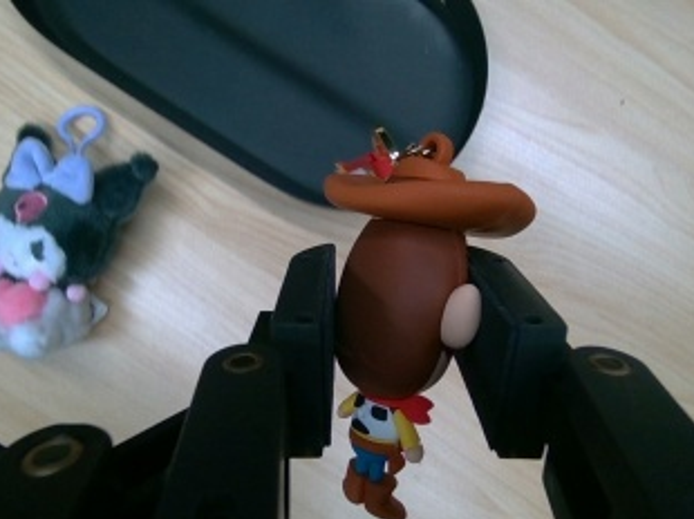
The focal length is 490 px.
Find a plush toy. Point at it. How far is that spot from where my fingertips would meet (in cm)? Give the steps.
Where the fingertips would meet: pixel (393, 296), depth ~ 11.2 cm
Plush toy: pixel (61, 206), depth ~ 25.2 cm
Ahead = object depth - fingertip depth = 25.2 - 11.2 = 14.0 cm
Right of the fingertips ~ -16.2 cm
Down from the fingertips ~ -3.8 cm
Distance = sqrt(ahead**2 + right**2 + down**2) = sqrt(14.0**2 + (-16.2)**2 + (-3.8)**2) = 21.7 cm
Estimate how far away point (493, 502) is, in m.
0.309
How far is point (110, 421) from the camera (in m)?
0.305
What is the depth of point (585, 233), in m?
0.300
